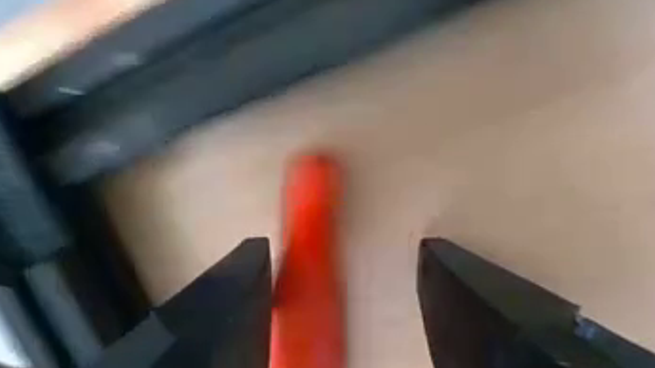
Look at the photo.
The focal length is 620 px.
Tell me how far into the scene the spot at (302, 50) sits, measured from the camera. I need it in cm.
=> 8.3
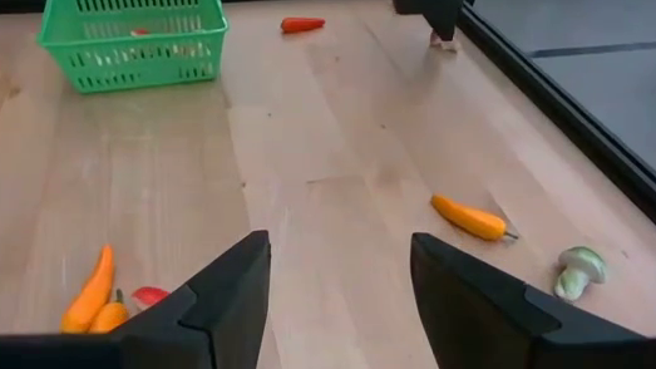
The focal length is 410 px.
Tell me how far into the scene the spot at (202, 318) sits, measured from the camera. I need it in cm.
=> 6.1
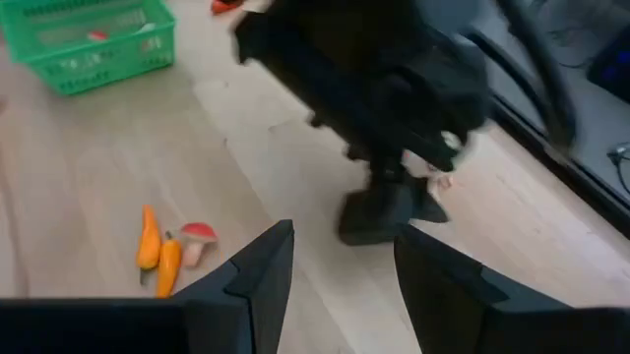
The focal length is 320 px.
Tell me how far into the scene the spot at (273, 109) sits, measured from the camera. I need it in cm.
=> 36.6
